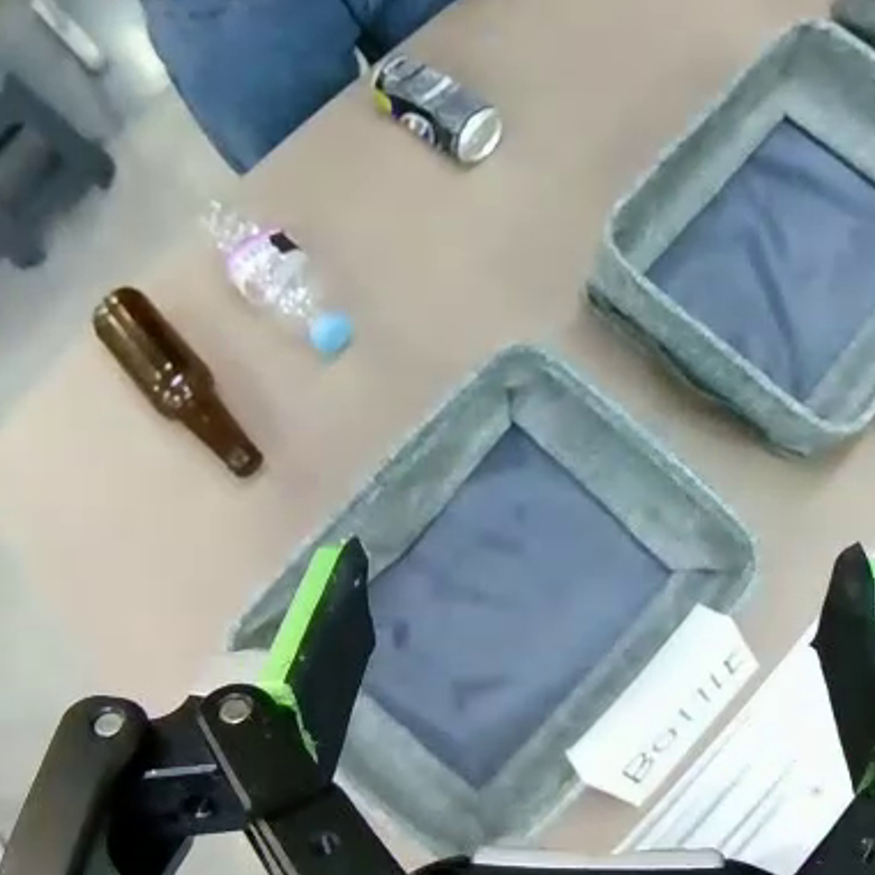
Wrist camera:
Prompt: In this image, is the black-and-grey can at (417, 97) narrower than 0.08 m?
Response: yes

